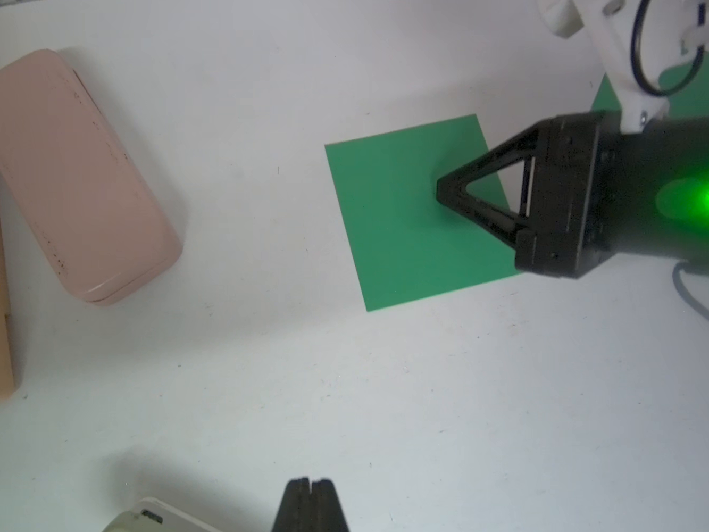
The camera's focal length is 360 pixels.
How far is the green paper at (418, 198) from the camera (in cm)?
25.4
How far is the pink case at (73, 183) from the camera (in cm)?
23.2
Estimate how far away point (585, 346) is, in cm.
23.6
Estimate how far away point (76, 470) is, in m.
0.213
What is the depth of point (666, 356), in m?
0.236
